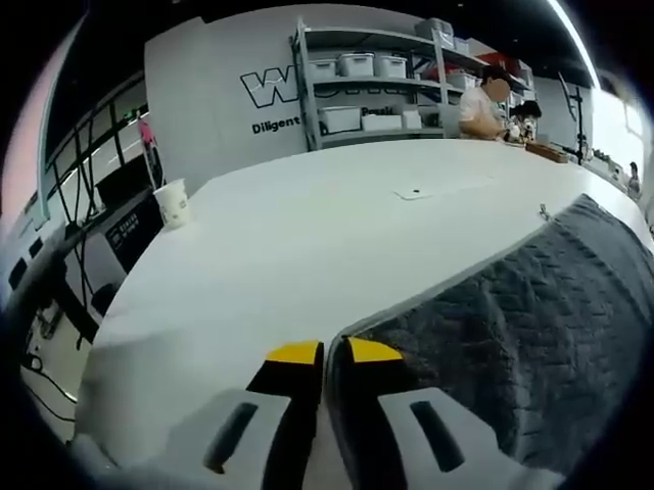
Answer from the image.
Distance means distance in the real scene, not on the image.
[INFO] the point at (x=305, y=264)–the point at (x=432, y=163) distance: 42.7 centimetres
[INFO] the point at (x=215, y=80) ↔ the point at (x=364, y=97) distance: 176.5 centimetres
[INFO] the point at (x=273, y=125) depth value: 207.1 centimetres
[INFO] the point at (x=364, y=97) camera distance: 217.2 centimetres
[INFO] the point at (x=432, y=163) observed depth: 45.2 centimetres
